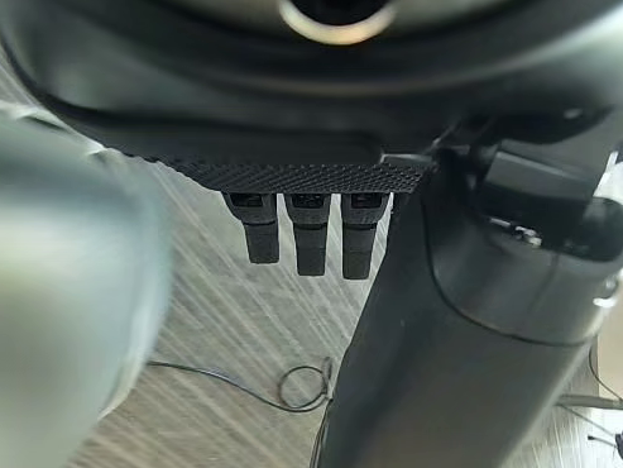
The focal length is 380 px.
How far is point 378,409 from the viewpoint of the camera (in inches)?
2.94

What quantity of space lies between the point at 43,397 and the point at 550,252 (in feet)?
0.680

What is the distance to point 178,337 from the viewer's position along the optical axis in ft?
2.212

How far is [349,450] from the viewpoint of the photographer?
83 millimetres

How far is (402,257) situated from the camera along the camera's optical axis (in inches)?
2.61

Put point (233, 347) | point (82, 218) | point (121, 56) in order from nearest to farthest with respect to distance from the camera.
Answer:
point (121, 56), point (82, 218), point (233, 347)

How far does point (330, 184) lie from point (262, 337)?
2.342 feet

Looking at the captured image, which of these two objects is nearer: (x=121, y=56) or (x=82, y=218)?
(x=121, y=56)

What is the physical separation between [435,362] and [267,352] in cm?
75.0

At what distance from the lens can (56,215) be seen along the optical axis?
0.590ft

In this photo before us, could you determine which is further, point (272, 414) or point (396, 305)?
point (272, 414)

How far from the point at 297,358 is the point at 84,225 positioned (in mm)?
681

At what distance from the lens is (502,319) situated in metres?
0.057

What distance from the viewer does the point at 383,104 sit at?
50mm

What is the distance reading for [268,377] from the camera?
787mm

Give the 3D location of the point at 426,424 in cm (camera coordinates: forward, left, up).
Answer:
(7.1, -2.2, -3.7)

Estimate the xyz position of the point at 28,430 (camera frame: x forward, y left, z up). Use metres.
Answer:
(0.173, 0.126, -0.088)

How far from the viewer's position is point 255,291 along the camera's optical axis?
2.402 ft

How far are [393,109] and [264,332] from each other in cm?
74.7

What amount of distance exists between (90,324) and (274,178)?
0.161m

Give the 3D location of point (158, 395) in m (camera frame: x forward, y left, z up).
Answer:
(0.678, 0.269, -0.285)

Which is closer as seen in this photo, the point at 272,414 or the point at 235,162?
the point at 235,162

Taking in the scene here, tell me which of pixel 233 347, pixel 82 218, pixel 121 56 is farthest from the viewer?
pixel 233 347
